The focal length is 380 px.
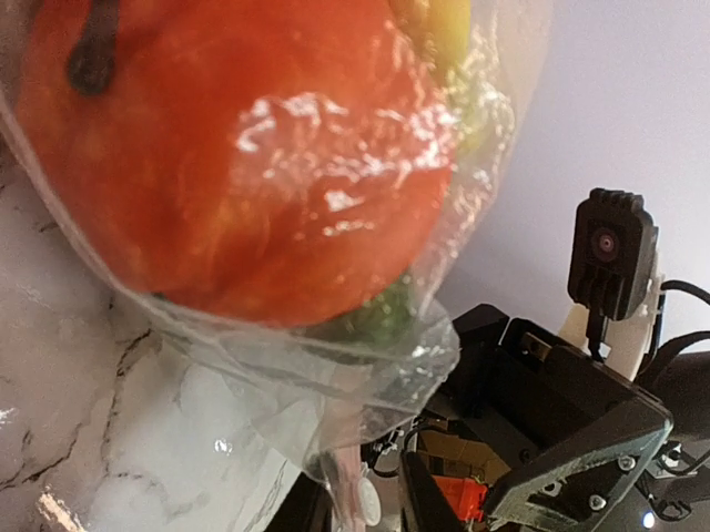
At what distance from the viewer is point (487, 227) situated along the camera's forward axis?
1.668 feet

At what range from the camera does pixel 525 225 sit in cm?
48.9

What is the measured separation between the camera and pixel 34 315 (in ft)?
0.195

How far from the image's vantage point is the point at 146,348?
93 mm

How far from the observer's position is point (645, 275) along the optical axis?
132 millimetres

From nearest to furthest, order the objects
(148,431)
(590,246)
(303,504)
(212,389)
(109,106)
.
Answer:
1. (109,106)
2. (303,504)
3. (148,431)
4. (212,389)
5. (590,246)

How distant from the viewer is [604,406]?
5.16 inches

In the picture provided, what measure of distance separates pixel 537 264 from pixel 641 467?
1.442 feet

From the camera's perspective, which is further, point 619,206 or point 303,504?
point 619,206

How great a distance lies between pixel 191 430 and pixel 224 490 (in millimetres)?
39

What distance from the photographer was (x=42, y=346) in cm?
6.1

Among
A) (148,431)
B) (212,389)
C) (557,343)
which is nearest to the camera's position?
(148,431)

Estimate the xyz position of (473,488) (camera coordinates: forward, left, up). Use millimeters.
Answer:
(640, -222, -426)

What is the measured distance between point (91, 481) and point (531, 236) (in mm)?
536

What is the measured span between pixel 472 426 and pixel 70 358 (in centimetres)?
19.4

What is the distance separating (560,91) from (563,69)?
1.17 inches

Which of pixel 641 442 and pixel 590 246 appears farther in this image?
pixel 590 246

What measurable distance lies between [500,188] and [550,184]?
7.0 centimetres

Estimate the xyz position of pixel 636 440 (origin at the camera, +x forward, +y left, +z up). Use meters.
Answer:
(0.101, -0.099, -0.060)

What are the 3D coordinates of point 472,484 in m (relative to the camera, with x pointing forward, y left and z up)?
(0.643, -0.219, -0.419)

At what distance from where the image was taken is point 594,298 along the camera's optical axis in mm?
148

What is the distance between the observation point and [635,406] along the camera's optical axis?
0.371 ft

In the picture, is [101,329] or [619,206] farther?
[619,206]
